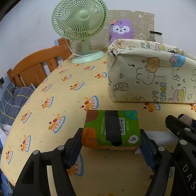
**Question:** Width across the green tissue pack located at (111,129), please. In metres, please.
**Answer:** Approximately 0.067 metres.

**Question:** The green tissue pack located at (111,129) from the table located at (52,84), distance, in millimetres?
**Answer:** Close to 258 millimetres.

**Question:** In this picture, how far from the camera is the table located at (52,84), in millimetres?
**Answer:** 253 millimetres from the camera.

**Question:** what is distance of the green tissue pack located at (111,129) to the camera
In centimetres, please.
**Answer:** 10.6 centimetres or so.

